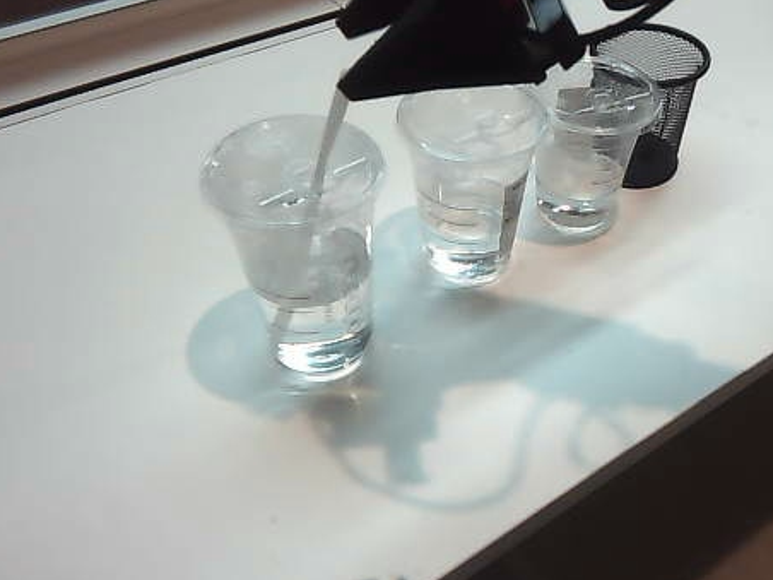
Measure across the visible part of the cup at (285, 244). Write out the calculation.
Actual size: about 15.4 cm
Edge pixels: (277, 359), (295, 115)
Size in pixels = sqrt((295 - 277)^2 + (359 - 115)^2) = 245 px
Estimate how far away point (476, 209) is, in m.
0.505
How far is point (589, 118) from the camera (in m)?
0.522
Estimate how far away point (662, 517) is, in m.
1.217
